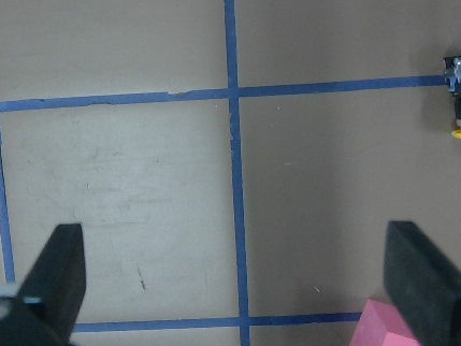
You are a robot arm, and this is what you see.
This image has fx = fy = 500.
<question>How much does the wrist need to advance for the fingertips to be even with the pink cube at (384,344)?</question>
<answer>25.1 cm</answer>
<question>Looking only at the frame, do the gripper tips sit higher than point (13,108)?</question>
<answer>No</answer>
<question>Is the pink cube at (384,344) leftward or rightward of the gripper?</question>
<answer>Right</answer>
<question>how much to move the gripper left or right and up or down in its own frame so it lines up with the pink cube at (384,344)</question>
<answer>Right: 14.9 cm and down: 22.5 cm</answer>
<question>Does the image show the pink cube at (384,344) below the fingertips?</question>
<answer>Yes</answer>
